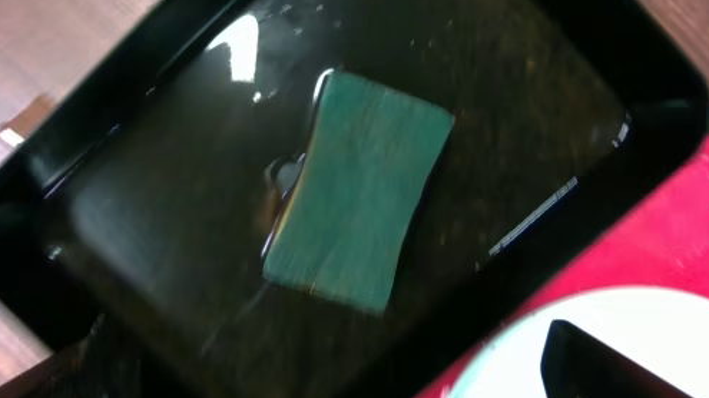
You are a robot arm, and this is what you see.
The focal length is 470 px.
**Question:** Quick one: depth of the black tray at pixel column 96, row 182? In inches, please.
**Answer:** 8.7 in

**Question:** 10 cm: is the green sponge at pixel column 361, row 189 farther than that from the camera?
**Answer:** yes

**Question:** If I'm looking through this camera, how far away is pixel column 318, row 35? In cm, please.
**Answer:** 21.6 cm

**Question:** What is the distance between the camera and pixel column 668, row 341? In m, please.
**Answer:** 0.234 m

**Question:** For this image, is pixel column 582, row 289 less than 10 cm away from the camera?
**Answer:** no

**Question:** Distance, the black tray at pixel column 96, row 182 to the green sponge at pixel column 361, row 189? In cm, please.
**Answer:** 13.1 cm

